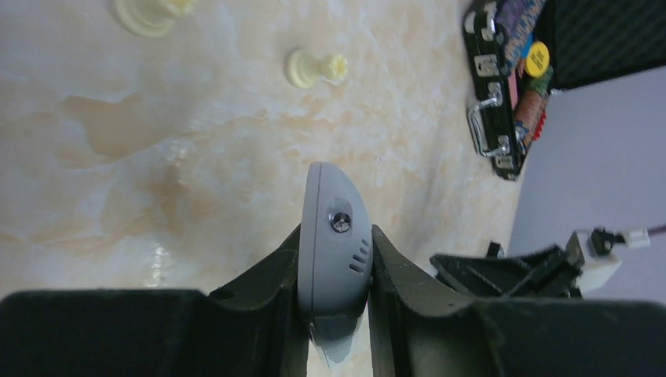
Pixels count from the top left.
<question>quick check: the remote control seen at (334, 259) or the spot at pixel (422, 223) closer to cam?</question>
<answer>The remote control seen at (334, 259).</answer>
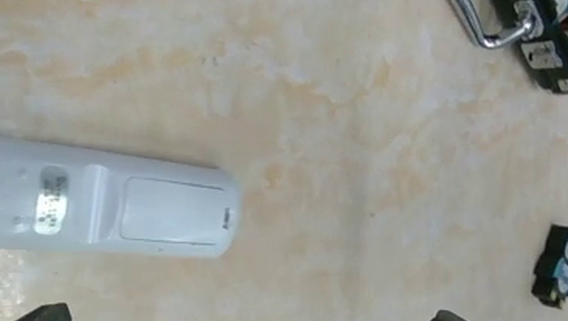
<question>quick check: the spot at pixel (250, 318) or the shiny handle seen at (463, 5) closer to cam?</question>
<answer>The spot at pixel (250, 318).</answer>
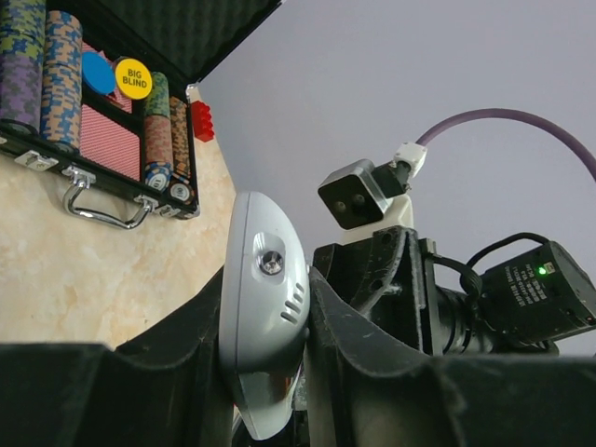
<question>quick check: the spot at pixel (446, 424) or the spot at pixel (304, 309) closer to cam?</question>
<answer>The spot at pixel (446, 424).</answer>
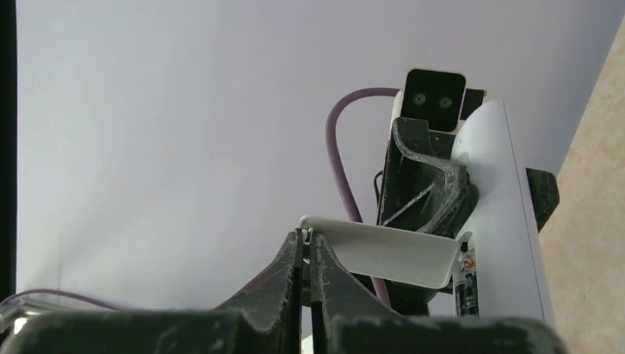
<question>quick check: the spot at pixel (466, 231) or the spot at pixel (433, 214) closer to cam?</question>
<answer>The spot at pixel (466, 231).</answer>
